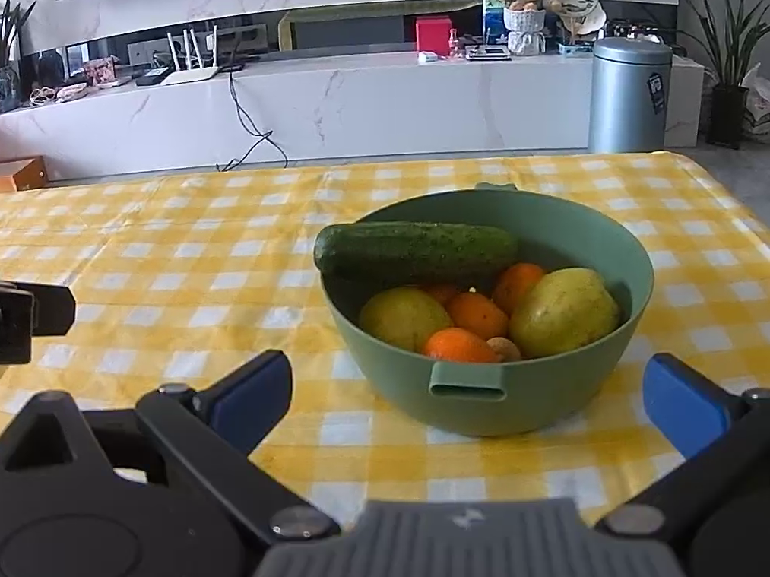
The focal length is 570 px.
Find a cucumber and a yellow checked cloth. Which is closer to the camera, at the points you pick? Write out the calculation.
Cucumber: pixel (365, 249), depth ≈ 32.4 cm
Yellow checked cloth: pixel (188, 274), depth ≈ 47.4 cm
Compare the depths: 32.4 < 47.4
Closer: cucumber
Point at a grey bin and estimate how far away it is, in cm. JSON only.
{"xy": [632, 71], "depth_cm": 159.2}
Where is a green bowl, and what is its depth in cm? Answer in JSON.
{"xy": [514, 397], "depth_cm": 26.4}
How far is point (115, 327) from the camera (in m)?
0.396
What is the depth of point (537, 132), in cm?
192.0
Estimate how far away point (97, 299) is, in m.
0.430
